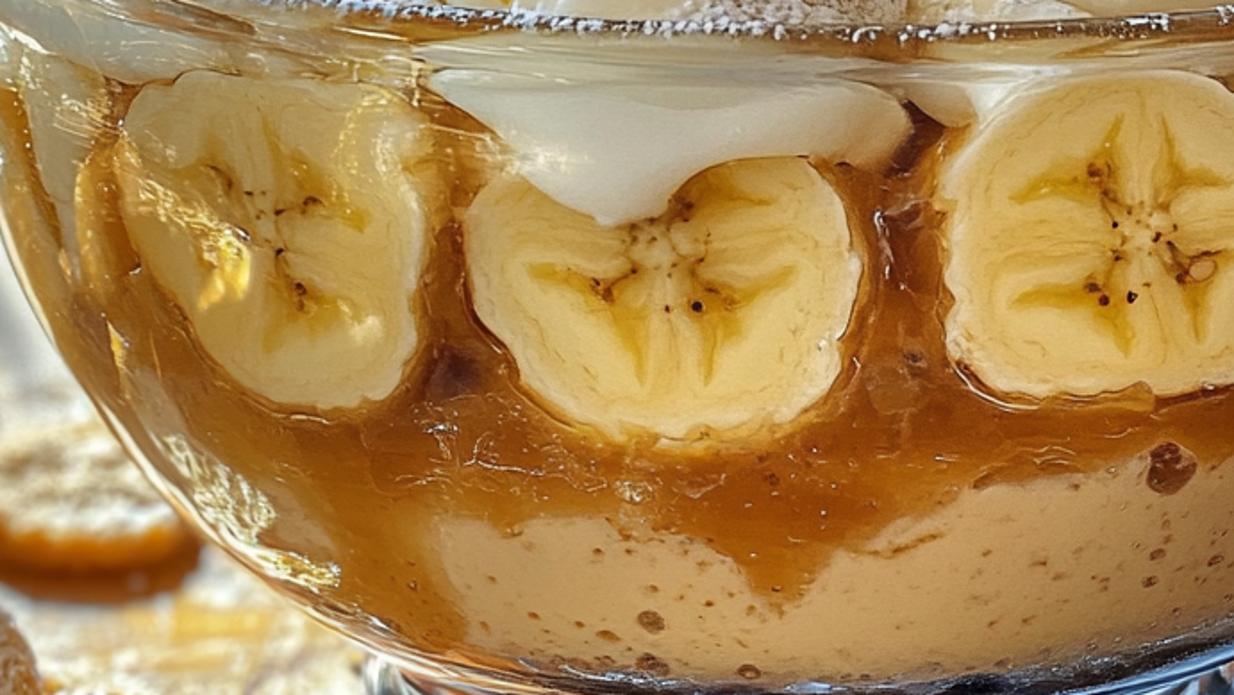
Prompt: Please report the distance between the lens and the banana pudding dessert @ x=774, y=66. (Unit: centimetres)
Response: Looks like 30.6 cm.

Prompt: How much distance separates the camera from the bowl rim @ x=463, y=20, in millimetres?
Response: I'd say 309 mm.

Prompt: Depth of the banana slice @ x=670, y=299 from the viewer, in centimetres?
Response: Roughly 31.9 cm.

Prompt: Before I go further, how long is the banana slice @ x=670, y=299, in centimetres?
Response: It's 3.3 cm long.

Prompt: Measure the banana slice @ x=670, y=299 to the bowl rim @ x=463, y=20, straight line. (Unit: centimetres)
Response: Straight line: 3.2 cm.

